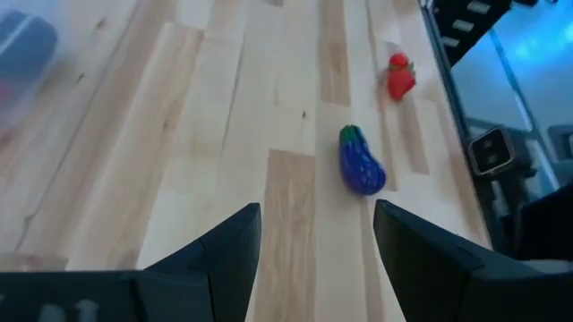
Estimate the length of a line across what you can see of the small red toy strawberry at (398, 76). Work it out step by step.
Actual size ~ 3.0 cm
Edges: (389, 76), (414, 76)
Size in pixels = 414 - 389 = 25 px
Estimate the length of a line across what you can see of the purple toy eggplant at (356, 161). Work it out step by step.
Actual size ~ 3.0 cm
Edges: (341, 170), (370, 154)
Size in pixels = sqrt((370 - 341)**2 + (170 - 154)**2) = 33 px
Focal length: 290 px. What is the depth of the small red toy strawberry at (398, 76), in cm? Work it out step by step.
Depth = focal length * actual size / size in pixels = 290 * 3.0 / 25 = 34.8 cm
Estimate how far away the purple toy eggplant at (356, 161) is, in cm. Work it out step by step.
Depth = focal length * actual size / size in pixels = 290 * 3.0 / 33 = 26.4 cm
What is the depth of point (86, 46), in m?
0.285
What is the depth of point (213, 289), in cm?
6.0
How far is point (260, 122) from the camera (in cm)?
29.4
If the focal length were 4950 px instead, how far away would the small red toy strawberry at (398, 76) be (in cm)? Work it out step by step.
Depth = focal length * actual size / size in pixels = 4950 * 3.0 / 25 = 594.0 cm
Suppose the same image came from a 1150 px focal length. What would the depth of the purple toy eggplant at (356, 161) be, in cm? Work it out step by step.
Depth = focal length * actual size / size in pixels = 1150 * 3.0 / 33 = 104.5 cm
